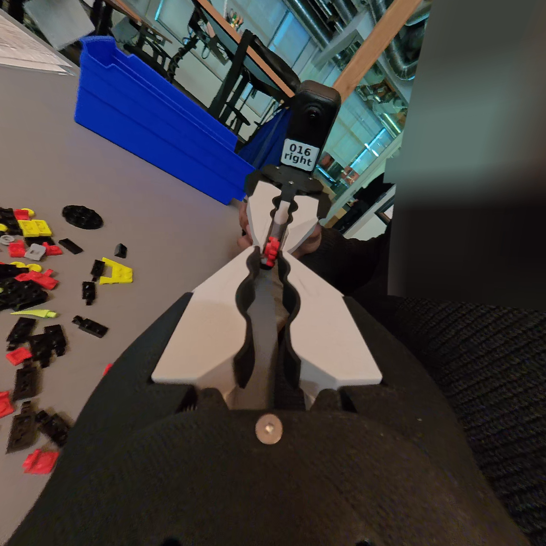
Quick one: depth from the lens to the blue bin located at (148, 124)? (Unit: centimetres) The blue bin located at (148, 124) sits about 36.0 centimetres away.
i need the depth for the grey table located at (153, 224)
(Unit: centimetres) Close to 29.7 centimetres.
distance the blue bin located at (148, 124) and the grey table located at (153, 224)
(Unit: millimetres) Estimated: 187 millimetres.
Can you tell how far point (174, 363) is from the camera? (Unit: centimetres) I'd estimate 6.8 centimetres.
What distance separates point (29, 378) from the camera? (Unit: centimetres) Roughly 12.8 centimetres.
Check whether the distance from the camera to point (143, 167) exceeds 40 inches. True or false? false
